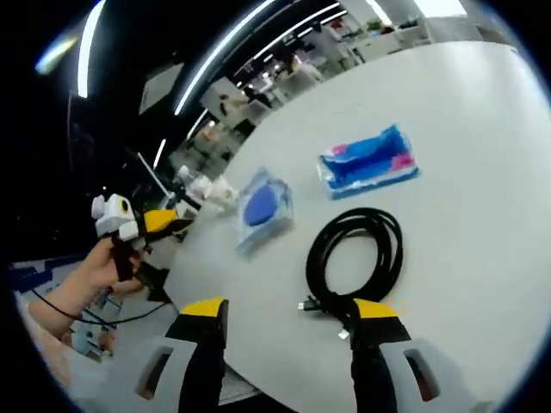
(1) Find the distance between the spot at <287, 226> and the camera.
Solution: Roughly 27.5 centimeters.
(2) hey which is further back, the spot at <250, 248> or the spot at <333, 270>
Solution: The spot at <250, 248>.
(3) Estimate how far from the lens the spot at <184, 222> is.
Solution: Roughly 28.1 centimeters.
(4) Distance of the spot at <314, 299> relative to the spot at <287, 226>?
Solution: Roughly 12.8 centimeters.
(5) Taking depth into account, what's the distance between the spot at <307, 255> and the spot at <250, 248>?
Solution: Roughly 12.7 centimeters.
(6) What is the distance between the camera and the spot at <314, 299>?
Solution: Roughly 17.2 centimeters.
